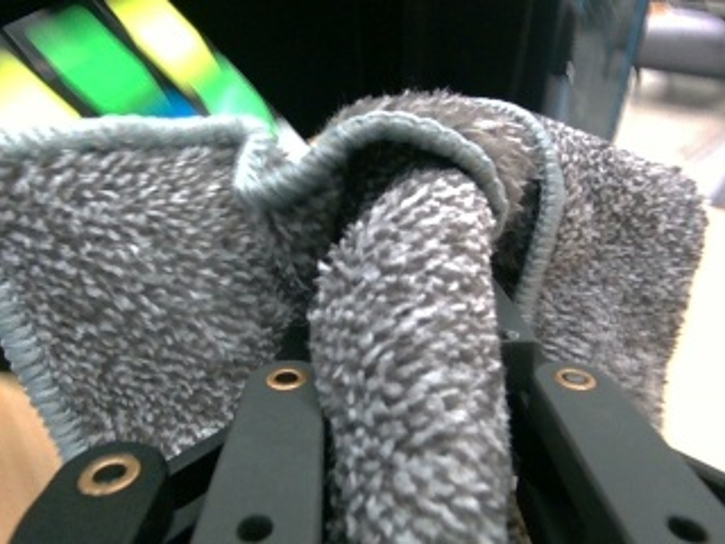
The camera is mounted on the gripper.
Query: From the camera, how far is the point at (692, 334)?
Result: The camera is 30.1 centimeters from the point at (692, 334).
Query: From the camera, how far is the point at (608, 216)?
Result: The camera is 11.9 centimeters from the point at (608, 216).
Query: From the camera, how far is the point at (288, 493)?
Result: The camera is 5.4 centimeters from the point at (288, 493).
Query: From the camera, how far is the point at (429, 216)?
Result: The camera is 7.6 centimeters from the point at (429, 216).
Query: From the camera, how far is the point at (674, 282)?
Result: The camera is 13.0 centimeters from the point at (674, 282).
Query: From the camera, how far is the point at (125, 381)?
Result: The camera is 10.5 centimeters from the point at (125, 381).
